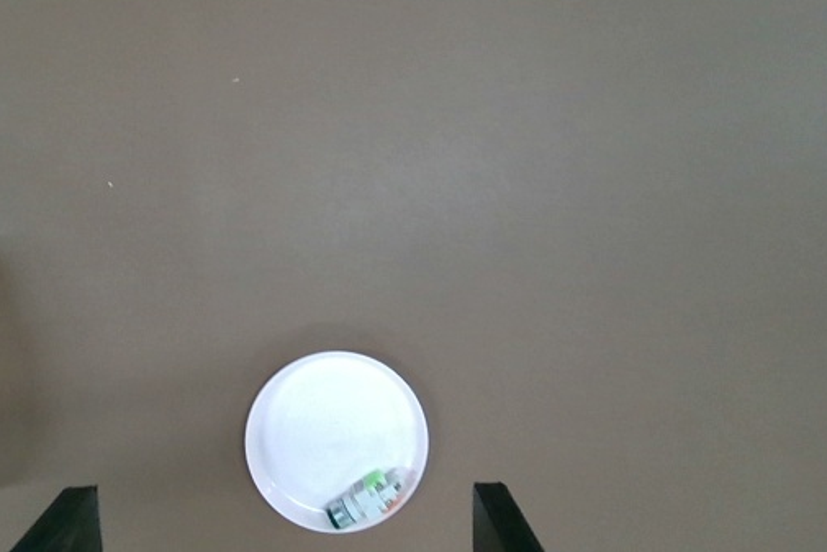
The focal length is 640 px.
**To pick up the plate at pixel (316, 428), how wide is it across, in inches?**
Roughly 7.4 in.

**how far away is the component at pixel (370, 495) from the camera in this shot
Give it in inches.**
It's about 24.9 in away.

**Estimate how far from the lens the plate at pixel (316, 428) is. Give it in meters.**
0.654 m from the camera.

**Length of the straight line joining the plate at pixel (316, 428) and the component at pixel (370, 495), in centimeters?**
Looks like 8.5 cm.

